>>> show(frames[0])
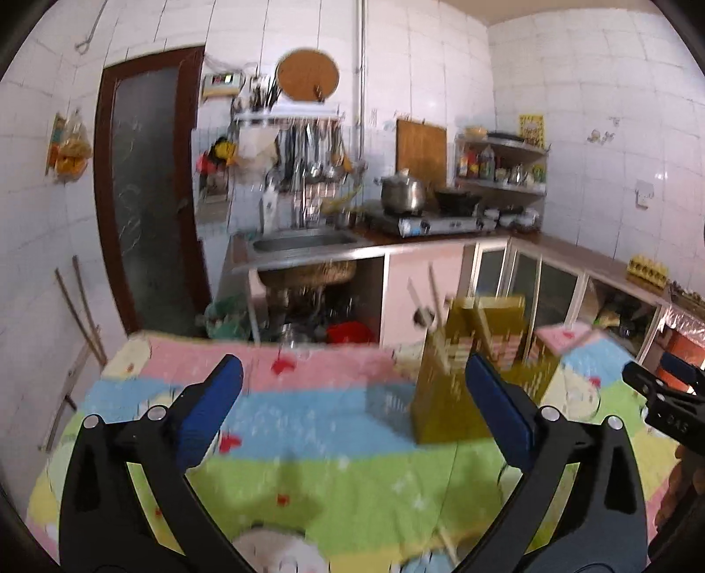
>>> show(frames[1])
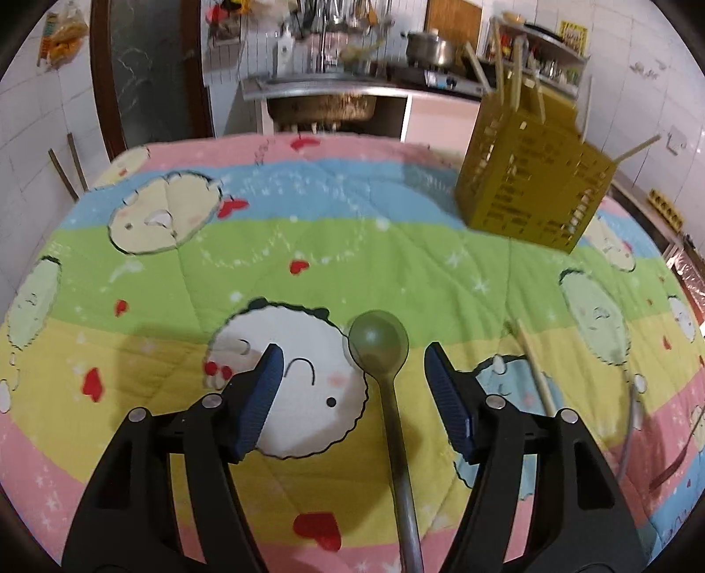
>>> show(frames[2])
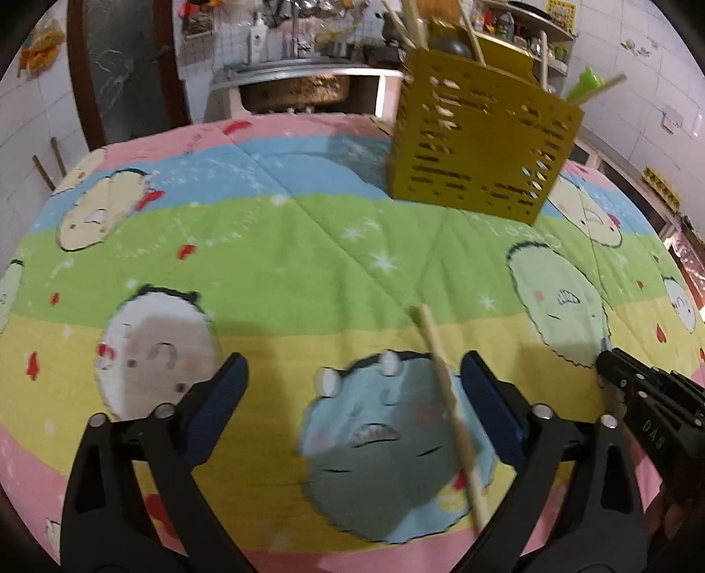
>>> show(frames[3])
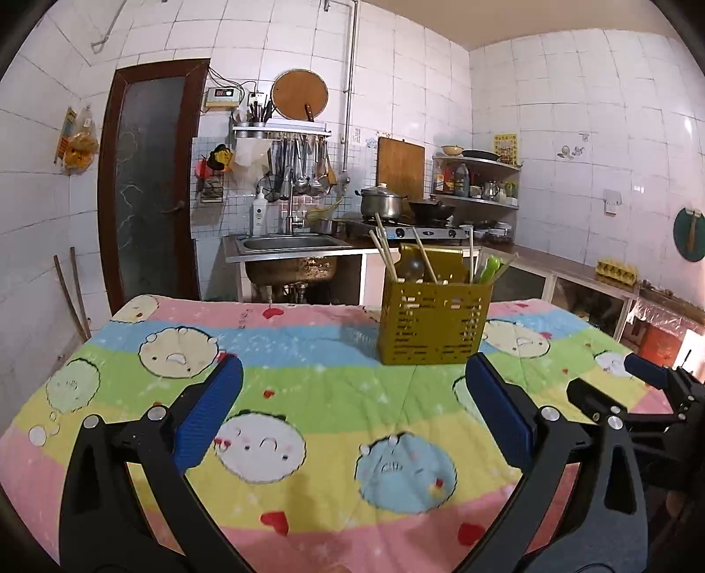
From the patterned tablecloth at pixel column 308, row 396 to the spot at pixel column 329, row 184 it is 150 centimeters.
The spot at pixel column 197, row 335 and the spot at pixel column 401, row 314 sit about 34 centimeters from each other.
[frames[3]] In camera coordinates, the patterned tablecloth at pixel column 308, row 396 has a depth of 31 centimeters.
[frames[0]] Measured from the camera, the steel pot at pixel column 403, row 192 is 129 centimeters away.
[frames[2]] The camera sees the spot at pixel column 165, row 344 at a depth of 13 centimeters.
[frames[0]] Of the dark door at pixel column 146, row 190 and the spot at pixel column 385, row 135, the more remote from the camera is the spot at pixel column 385, row 135.
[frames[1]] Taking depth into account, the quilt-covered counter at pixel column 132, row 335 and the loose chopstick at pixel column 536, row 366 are 28 centimeters apart.
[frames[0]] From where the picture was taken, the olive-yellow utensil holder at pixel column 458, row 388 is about 24 centimeters away.
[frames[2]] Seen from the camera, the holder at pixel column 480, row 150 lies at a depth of 18 centimeters.
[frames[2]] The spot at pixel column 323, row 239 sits 18 centimeters from the camera.
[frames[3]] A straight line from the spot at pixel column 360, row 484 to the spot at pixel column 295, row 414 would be 11 centimeters long.
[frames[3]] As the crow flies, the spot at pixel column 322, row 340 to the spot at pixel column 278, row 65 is 173 centimeters.
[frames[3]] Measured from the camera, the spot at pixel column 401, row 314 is 37 centimeters away.
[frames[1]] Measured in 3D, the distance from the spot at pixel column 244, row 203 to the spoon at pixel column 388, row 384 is 20 centimeters.
